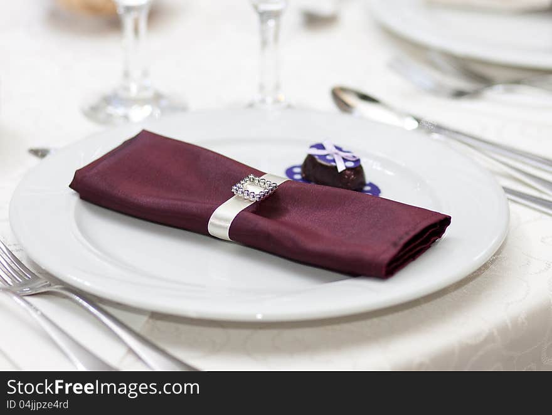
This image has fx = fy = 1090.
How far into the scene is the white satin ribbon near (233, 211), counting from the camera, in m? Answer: Approximately 0.646 m.
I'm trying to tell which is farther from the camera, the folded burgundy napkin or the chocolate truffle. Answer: The chocolate truffle.
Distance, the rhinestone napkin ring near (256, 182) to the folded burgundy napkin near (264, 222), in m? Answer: Approximately 0.041 m.
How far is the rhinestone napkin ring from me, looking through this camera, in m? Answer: Approximately 0.663 m.
